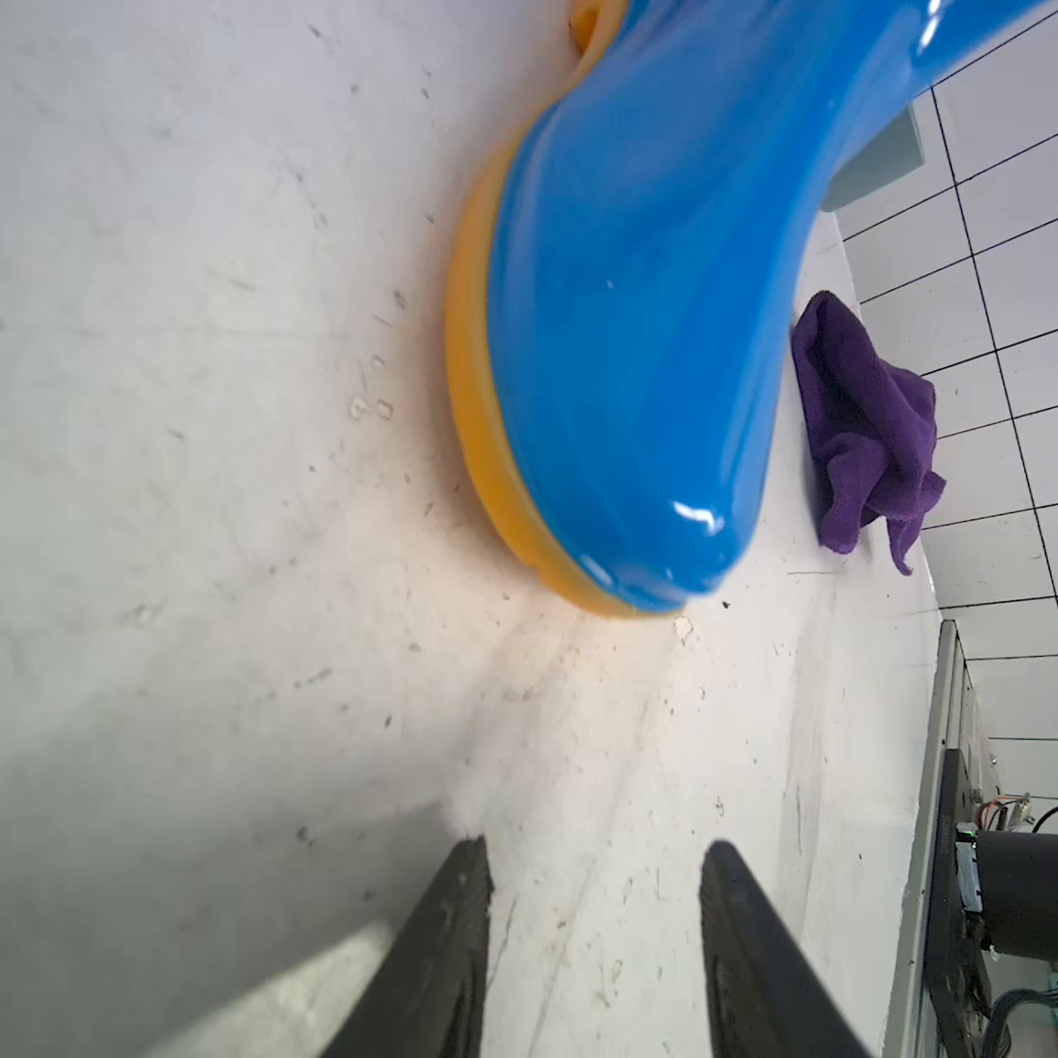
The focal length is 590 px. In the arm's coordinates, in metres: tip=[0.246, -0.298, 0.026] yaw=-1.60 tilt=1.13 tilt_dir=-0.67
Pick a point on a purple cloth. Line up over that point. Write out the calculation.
Purple cloth: at (865, 429)
Going straight down, the gripper lands at: (515, 858)
Error right in the picture ≈ 0.227 m
Error up in the picture ≈ 0.163 m
Picture right, in the arm's axes = (cos(yaw), sin(yaw)) = (cos(-1.60), sin(-1.60)) = (-0.029, -1.000)
Picture up, in the arm's axes = (-sin(yaw), cos(yaw)) = (1.000, -0.029)
Move = error right × picture right + error up × picture up = 0.227 × (-0.029, -1.000) + 0.163 × (1.000, -0.029) = (0.156, -0.232) m
New position = tip + move = (0.246, -0.298) + (0.156, -0.232) = (0.402, -0.530) m
Distance to move = √(0.156² + (-0.232)²) = 0.280 m
Lined up before moving (within 0.02 m)? 0.280 ≥ 0.02, so no
